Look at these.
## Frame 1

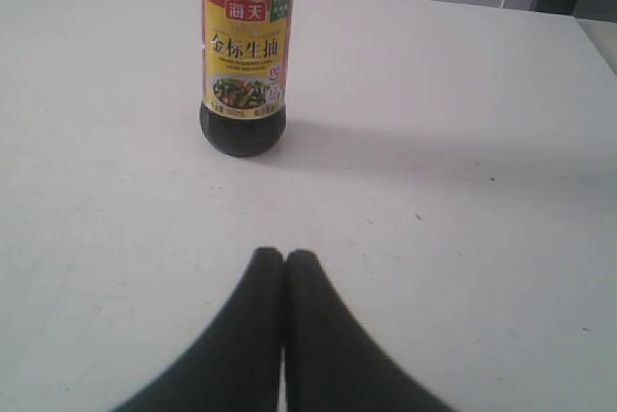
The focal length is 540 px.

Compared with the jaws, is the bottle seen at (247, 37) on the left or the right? left
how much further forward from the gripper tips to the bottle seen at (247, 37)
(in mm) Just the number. 241
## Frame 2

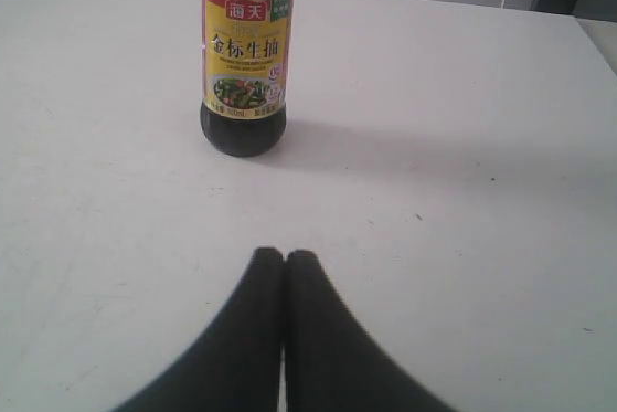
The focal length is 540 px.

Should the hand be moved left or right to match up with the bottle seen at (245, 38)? left
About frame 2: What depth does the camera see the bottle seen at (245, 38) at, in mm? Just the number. 340
